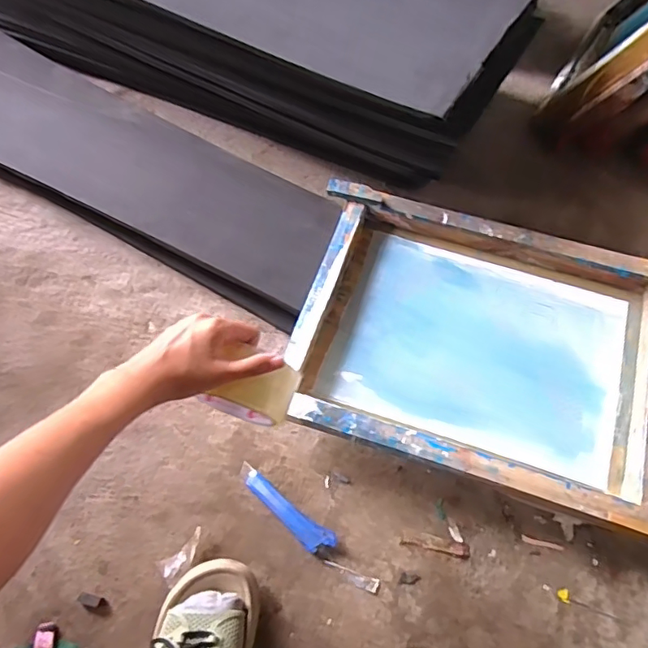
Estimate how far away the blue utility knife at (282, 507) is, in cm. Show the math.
Edges: (243, 469), (337, 545)
Real size parallel to the image plane ≈ 14.7 cm
Apparent size = √((337 − 243)² + (545 − 469)²) = 121 px
Focal length ≈ 520 px
Distance from the camera = focal length × real size ÷ apparent size = 520 × 14.7 ÷ 121 = 63.2 cm
